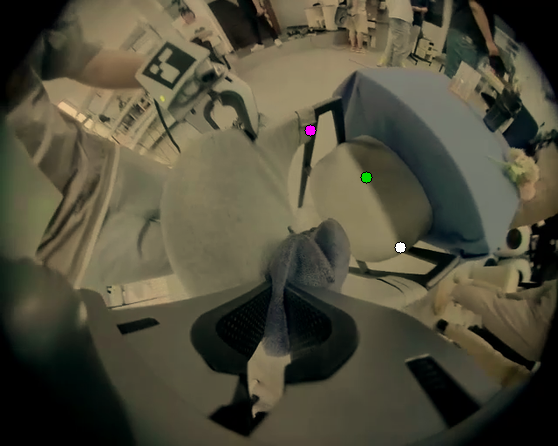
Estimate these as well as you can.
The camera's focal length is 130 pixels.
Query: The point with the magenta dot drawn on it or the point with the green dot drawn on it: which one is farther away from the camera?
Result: The point with the green dot drawn on it.
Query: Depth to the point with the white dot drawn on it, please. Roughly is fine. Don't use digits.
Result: Thirty-three centimetres.
